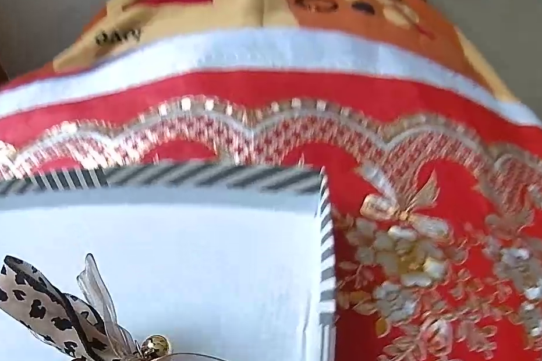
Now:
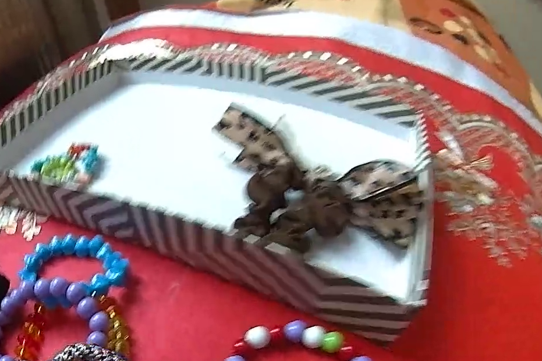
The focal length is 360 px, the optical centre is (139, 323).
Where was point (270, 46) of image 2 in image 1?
[116, 111]
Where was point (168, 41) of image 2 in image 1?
[4, 141]
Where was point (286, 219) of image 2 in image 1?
out of view
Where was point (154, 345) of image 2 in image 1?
out of view
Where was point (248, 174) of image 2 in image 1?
out of view
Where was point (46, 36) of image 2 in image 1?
out of view
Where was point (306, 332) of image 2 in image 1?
out of view
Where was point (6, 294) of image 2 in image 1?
out of view
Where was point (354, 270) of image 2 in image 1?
out of view
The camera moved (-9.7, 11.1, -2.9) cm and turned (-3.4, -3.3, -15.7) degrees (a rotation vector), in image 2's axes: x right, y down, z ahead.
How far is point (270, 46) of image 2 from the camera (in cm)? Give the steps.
Same point in image 1: (116, 111)
Lens distortion: too large to triangulate
Depth by eye ~ 28.9 cm
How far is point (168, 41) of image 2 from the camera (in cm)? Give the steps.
Same point in image 1: (4, 141)
Lens distortion: too large to triangulate
Depth by eye ~ 34.0 cm
